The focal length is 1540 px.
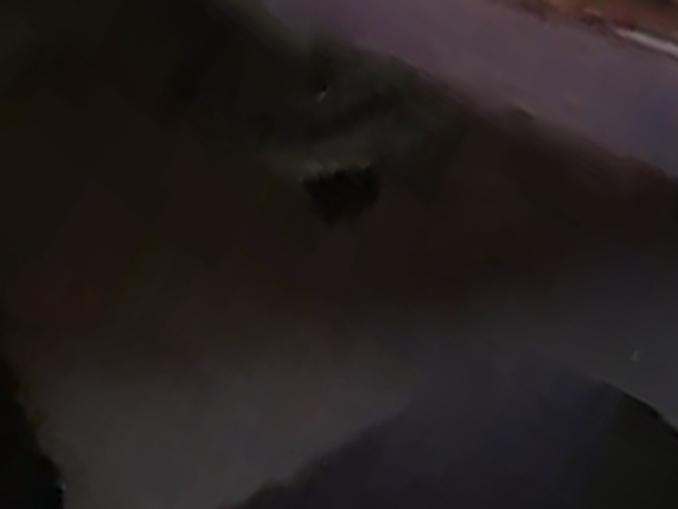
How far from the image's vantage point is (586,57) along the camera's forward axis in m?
0.493

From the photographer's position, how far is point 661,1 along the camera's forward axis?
0.483 meters

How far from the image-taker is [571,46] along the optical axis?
49.7cm

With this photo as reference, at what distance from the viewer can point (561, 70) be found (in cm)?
50.6

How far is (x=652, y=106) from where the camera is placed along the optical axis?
0.487 meters

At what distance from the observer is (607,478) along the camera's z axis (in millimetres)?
479

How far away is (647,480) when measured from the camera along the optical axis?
1.564ft

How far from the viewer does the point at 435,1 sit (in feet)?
1.757
